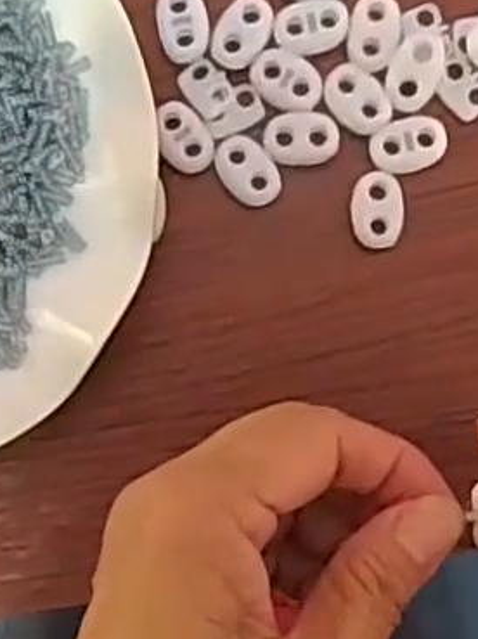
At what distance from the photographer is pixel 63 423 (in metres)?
0.312

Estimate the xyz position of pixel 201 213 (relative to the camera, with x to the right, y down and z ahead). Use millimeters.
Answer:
(-12, -32, 313)

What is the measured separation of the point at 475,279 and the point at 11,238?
14.1 centimetres

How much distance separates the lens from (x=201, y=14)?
0.317 m

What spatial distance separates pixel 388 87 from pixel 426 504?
0.140 metres

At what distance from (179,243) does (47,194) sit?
0.141 feet

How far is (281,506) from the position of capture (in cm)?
21.8

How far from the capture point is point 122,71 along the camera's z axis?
0.299 meters

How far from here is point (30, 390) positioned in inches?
11.32

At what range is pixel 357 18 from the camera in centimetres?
31.6

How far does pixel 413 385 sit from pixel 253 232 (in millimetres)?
69

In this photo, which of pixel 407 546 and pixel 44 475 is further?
pixel 44 475

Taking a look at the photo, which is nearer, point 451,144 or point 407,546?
point 407,546

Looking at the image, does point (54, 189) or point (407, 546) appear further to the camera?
point (54, 189)

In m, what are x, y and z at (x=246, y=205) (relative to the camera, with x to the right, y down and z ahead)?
(0.002, -0.034, 0.313)

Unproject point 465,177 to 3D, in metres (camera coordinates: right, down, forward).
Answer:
(0.068, -0.042, 0.314)

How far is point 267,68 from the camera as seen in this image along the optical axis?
31.6 cm

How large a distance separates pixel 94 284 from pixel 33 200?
3.1 cm

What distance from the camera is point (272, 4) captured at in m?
0.318

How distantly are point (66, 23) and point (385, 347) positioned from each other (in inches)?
5.31

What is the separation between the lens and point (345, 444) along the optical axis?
228mm
